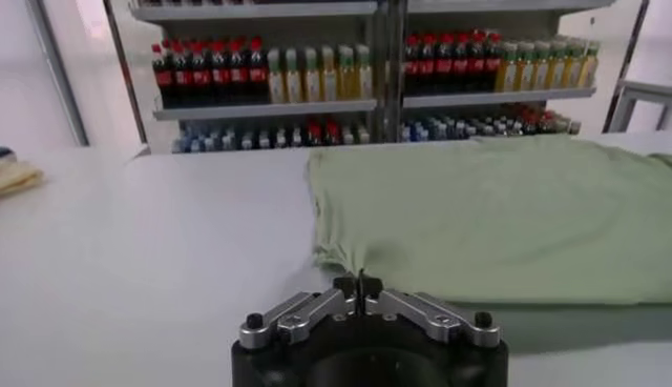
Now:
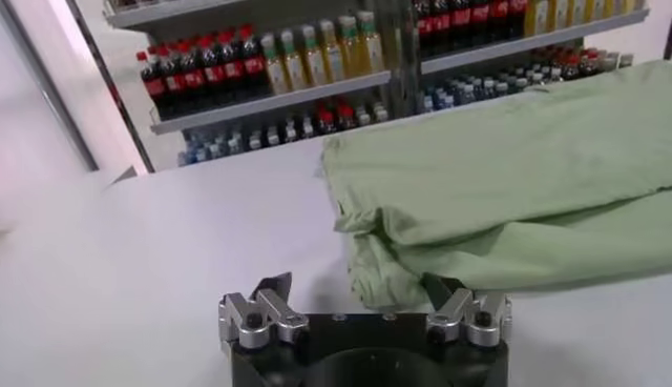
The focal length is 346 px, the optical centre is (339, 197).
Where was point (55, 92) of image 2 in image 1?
[60, 63]
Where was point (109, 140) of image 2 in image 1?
[104, 117]
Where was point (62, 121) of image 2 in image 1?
[61, 92]
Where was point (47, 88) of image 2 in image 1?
[53, 59]
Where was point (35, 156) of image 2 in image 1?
[27, 120]
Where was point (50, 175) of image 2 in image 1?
[39, 141]
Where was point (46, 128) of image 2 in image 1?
[44, 96]
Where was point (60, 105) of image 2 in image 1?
[62, 77]
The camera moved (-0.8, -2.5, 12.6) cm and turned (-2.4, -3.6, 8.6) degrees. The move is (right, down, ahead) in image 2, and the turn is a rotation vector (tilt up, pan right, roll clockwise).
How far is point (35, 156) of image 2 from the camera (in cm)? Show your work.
Same point in image 1: (27, 120)
Lens distortion: small
Without the rotation = (27, 120) rotated by (2.4, 3.6, -8.6) degrees = (54, 153)
Shift in x = 54 - 35 = 19 px
Pixels from centre = 54 - 339 = -285 px
Depth = (focal length × move right - pixels from centre × move ahead) / shift = (346 × (-0.8) - (-285) × 12.6) / 19 = (-276.8 - (-3591)) / 19 = 3314.2 / 19 = 174.4 cm
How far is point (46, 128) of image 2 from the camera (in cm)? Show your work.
Same point in image 1: (44, 96)
Lens distortion: small
Without the rotation = (44, 96) rotated by (2.4, 3.6, -8.6) degrees = (65, 128)
Shift in x = 65 - 46 = 19 px
Pixels from centre = 65 - 339 = -274 px
Depth = (focal length × move right - pixels from centre × move ahead) / shift = (346 × (-0.8) - (-274) × 12.6) / 19 = (-276.8 - (-3452.4)) / 19 = 3175.6 / 19 = 167.1 cm
